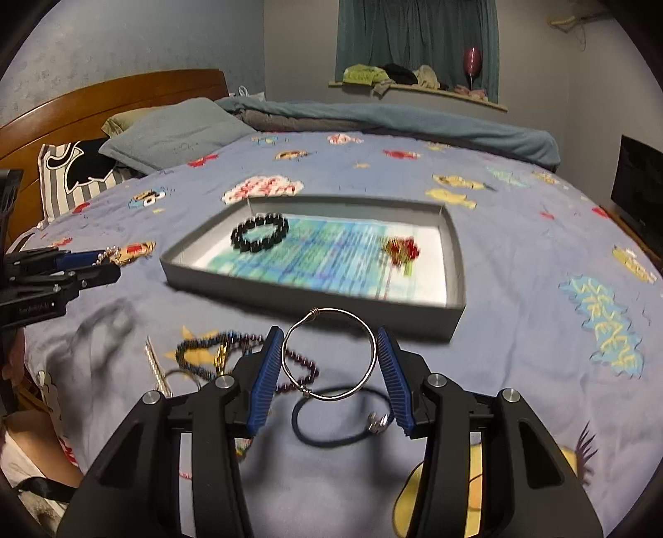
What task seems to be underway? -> Sorting jewelry into a box
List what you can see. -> There is a bed with pillows, a shallow grey box, bracelets, a silver bangle, a red and gold ornament, grippers, a curtain and a dark screen.
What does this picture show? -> A robot gripper holds a thin silver bangle above a bed, with a shallow grey box and other jewelry lying on the patterned bedding.
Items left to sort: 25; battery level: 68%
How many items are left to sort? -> There are 25 items left to sort.
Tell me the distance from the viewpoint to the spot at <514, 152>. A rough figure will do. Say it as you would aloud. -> Eighty-three centimetres
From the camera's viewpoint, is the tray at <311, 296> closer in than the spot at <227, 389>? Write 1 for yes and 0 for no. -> 0
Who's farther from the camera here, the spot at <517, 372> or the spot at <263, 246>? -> The spot at <263, 246>
